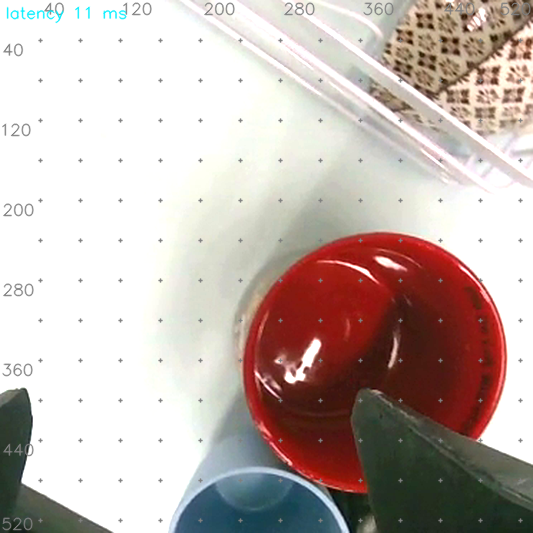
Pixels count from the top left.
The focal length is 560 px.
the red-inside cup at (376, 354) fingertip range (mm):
186
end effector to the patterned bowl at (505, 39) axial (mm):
152
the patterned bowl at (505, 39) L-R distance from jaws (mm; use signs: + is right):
124
